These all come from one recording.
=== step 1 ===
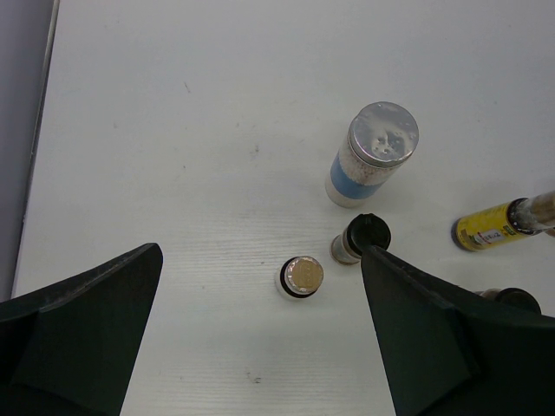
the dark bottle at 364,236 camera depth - 12.1in
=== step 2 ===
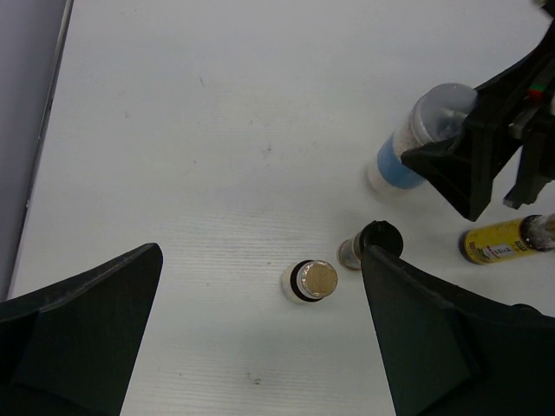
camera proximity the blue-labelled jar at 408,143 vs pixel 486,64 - the blue-labelled jar at 408,143
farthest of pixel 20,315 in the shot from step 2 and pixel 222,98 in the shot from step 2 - pixel 222,98 in the shot from step 2
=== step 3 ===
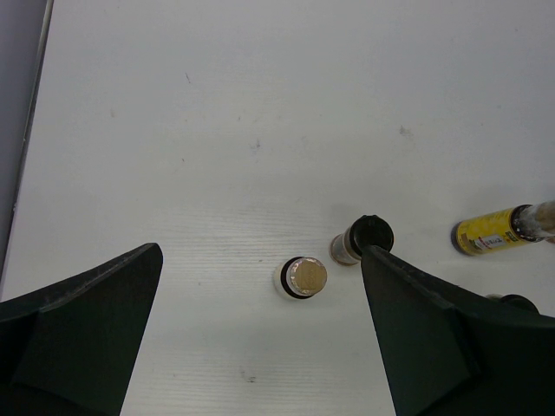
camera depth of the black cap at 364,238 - 11.9in
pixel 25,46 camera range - 18.3in
